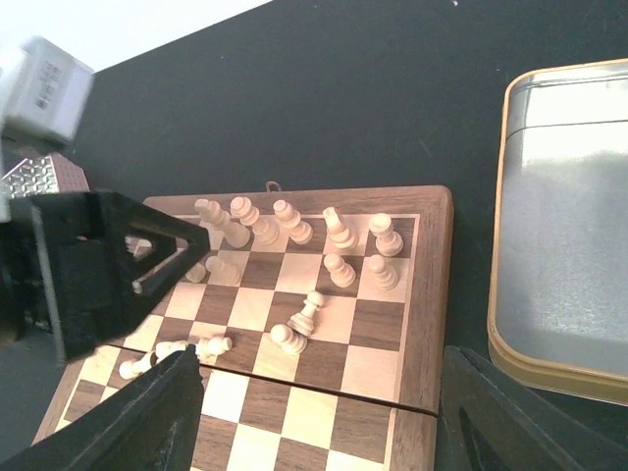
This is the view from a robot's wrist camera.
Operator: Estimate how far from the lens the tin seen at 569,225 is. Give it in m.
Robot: From the lens, the tin seen at 569,225 is about 0.240 m away.
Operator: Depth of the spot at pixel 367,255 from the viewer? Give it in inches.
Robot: The spot at pixel 367,255 lies at roughly 10.2 in from the camera.
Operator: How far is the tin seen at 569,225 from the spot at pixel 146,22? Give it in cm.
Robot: Straight-line distance, the tin seen at 569,225 to the spot at pixel 146,22: 65.8 cm.
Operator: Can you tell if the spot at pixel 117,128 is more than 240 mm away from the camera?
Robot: yes
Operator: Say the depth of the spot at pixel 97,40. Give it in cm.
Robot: The distance from the camera to the spot at pixel 97,40 is 64.3 cm.
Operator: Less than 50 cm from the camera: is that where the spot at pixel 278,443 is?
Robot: yes
